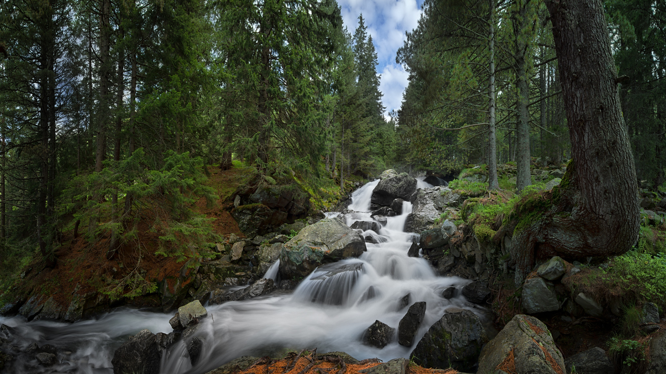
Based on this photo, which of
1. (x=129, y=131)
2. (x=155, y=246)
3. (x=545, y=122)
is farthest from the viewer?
(x=545, y=122)

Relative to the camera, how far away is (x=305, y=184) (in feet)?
47.0

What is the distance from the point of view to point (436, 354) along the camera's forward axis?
4.37 meters

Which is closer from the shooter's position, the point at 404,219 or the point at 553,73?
the point at 404,219

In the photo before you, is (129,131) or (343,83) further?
(343,83)

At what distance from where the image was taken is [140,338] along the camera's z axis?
202 inches

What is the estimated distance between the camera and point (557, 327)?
4215mm

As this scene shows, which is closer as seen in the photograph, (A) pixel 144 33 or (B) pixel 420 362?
(B) pixel 420 362

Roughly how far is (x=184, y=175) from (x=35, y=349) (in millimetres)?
4872

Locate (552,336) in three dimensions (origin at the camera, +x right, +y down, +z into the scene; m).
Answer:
(3.44, 2.35, 4.14)

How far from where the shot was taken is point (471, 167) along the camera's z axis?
18734mm

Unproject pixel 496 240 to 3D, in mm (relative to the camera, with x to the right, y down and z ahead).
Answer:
(3763, 1233, 6078)

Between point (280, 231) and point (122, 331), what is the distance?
19.3 ft

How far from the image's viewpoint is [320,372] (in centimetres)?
340

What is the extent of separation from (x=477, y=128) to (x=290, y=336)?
1572 centimetres

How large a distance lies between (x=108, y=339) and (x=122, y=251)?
99.2 inches

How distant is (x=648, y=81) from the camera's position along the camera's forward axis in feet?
38.0

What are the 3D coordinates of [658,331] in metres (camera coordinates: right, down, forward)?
(3.90, 1.74, 3.17)

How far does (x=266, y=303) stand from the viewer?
7.55 metres

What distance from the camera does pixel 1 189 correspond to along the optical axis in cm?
1108

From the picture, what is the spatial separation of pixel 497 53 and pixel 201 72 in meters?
9.72

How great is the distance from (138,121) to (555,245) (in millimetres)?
9732

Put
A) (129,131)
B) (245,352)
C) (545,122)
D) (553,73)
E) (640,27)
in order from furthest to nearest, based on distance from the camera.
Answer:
(553,73) → (545,122) → (640,27) → (129,131) → (245,352)
